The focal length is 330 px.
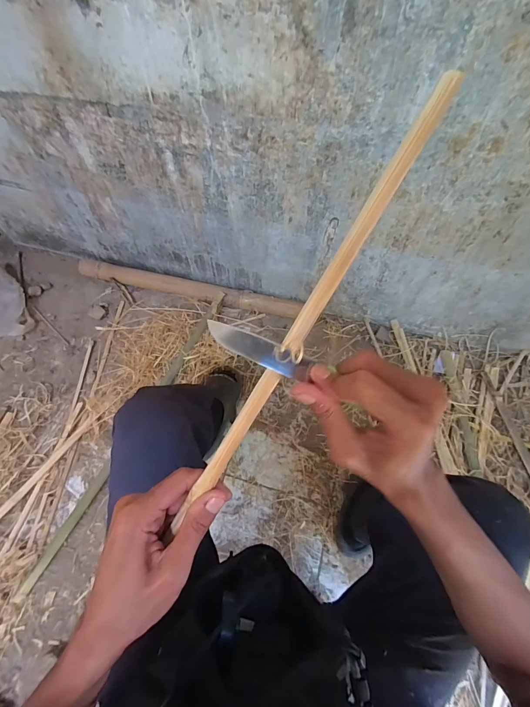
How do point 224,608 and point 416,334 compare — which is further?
point 416,334

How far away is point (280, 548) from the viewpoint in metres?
0.855

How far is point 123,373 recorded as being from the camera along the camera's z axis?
3.422 feet

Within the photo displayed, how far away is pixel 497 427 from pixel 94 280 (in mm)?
1477

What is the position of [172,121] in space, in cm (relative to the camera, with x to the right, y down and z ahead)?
(-20.4, -51.3, 73.5)

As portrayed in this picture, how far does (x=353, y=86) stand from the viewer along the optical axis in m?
0.587

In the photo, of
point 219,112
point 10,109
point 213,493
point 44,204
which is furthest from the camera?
point 44,204

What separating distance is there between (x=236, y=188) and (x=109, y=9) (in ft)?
1.233

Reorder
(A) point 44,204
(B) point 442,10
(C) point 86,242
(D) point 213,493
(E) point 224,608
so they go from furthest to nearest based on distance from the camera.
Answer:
(C) point 86,242 > (A) point 44,204 > (B) point 442,10 > (E) point 224,608 > (D) point 213,493

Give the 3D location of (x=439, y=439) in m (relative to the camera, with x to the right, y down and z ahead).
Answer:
(0.491, 0.243, 0.934)

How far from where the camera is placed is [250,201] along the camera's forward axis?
2.836 feet

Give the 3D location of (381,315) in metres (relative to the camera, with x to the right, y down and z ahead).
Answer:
(0.393, -0.127, 1.122)

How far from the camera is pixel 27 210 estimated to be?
118.1 centimetres

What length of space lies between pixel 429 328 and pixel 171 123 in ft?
3.117

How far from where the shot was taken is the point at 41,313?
1.225 m

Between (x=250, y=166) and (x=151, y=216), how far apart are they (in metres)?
0.403

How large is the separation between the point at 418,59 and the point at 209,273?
82.0 centimetres

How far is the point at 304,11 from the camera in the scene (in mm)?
522

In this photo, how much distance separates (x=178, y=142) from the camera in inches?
30.56

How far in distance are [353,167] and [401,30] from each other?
0.737 ft

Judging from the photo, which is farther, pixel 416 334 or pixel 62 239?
pixel 62 239

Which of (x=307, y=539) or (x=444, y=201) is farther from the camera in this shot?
(x=307, y=539)

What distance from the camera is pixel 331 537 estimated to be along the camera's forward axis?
0.870 meters
